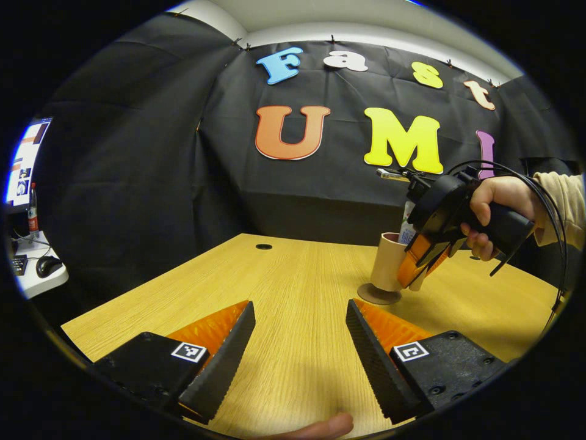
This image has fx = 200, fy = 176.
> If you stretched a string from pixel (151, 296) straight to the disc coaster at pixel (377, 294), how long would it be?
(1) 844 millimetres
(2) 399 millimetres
2
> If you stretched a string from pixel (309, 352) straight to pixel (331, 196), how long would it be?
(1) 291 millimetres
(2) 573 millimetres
2
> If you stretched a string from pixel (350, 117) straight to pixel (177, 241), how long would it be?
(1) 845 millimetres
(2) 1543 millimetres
1
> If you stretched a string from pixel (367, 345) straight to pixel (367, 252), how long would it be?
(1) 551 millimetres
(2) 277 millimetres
1
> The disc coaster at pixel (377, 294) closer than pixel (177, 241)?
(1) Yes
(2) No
1
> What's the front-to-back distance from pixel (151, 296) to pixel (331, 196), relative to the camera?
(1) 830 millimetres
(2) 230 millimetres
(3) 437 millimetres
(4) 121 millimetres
3
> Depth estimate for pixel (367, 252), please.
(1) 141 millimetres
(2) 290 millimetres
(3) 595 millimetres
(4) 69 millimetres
3
